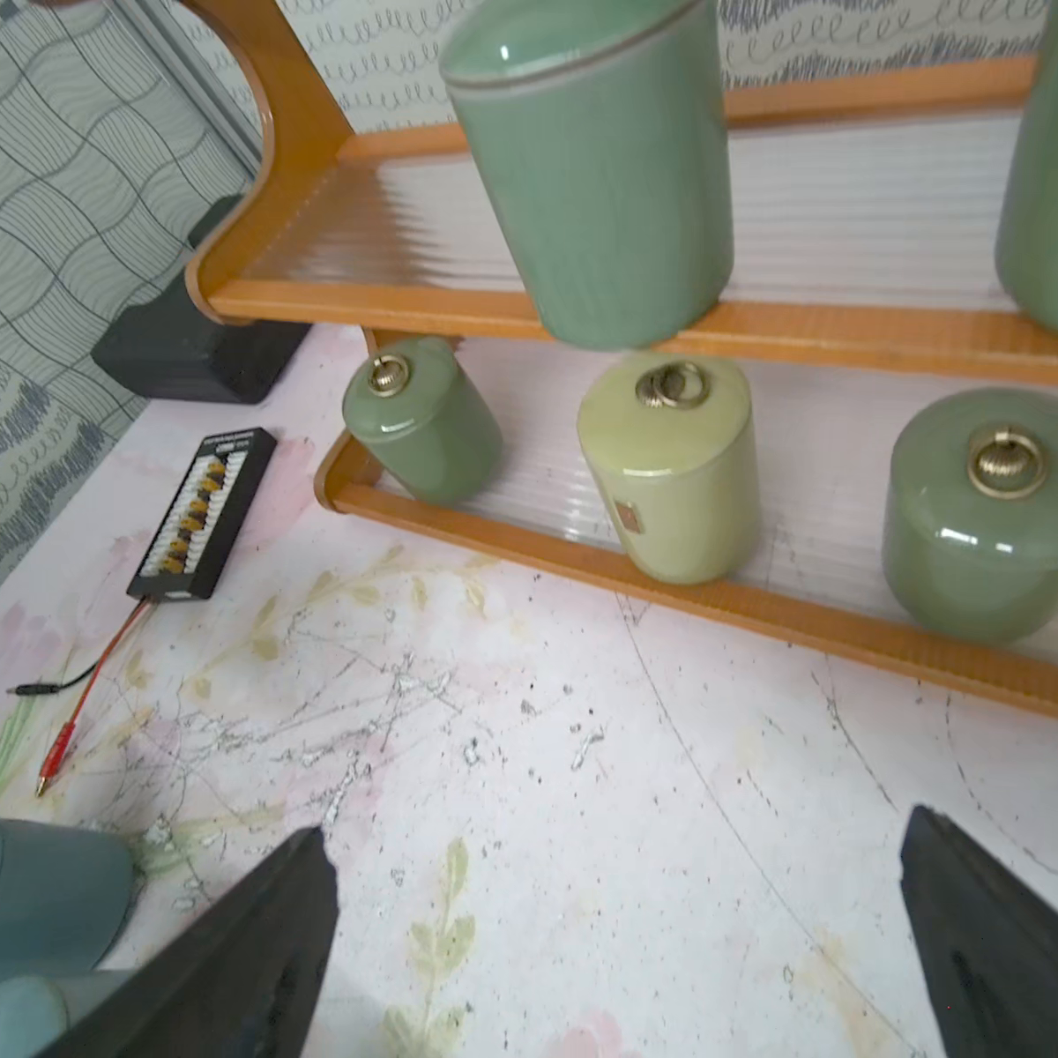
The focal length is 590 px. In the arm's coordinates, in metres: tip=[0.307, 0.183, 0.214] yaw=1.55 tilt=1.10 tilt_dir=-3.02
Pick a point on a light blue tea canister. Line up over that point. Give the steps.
Light blue tea canister: pixel (7, 901)
Going straight down, the gripper lands at: (745, 929)
Gap right in the image ≈ -0.350 m
Gap up in the image ≈ 0.010 m
Image right, in the arm's axes = (cos(yaw), sin(yaw)) = (cos(1.55), sin(1.55)) = (0.021, 1.000)
Image up, in the arm's axes = (-sin(yaw), cos(yaw)) = (-1.000, 0.021)
Move = gap right × image right + gap up × image up = -0.350 × (0.021, 1.000) + 0.010 × (-1.000, 0.021) = (-0.017, -0.350) m
Goal = tip + move = (0.307, 0.183) + (-0.017, -0.350) = (0.290, -0.167) m
Length of the move = √((-0.017)² + (-0.350)²) = 0.350 m
Already lined up (within 0.02 m)? 0.350 ≥ 0.02, so no
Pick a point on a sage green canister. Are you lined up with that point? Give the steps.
Sage green canister: pixel (583, 85)
Going straight down, the gripper lands at: (745, 929)
Gap right in the image ≈ 0.003 m
Gap up in the image ≈ 0.155 m
Image right, in the arm's axes = (cos(yaw), sin(yaw)) = (cos(1.55), sin(1.55)) = (0.021, 1.000)
Image up, in the arm's axes = (-sin(yaw), cos(yaw)) = (-1.000, 0.021)
Move = gap right × image right + gap up × image up = 0.003 × (0.021, 1.000) + 0.155 × (-1.000, 0.021) = (-0.155, 0.006) m
Goal = tip + move = (0.307, 0.183) + (-0.155, 0.006) = (0.152, 0.189) m
Length of the move = √((-0.155)² + 0.006²) = 0.155 m
Lined up (within 0.02 m)? 0.155 ≥ 0.02, so no
